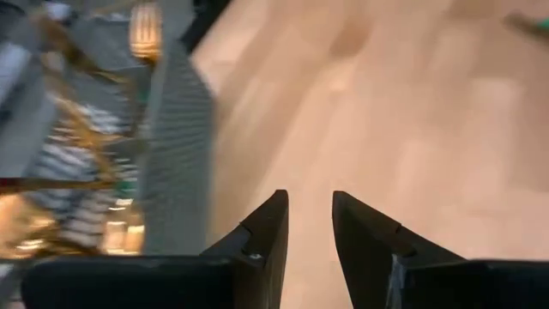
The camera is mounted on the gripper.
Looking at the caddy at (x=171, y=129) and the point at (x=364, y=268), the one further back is the caddy at (x=171, y=129).
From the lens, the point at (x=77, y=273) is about 35 mm away.
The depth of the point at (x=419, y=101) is 337 mm.
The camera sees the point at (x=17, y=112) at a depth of 225 mm.
